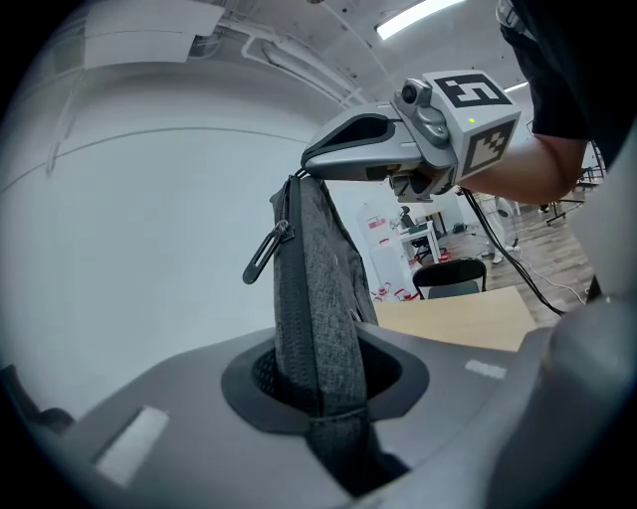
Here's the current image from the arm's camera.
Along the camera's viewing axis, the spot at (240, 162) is 0.79 m out.
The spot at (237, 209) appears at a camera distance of 0.74 m.
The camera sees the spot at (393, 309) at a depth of 0.57 m.
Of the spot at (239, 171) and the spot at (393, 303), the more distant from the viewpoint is the spot at (239, 171).
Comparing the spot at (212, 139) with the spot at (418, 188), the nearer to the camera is the spot at (418, 188).
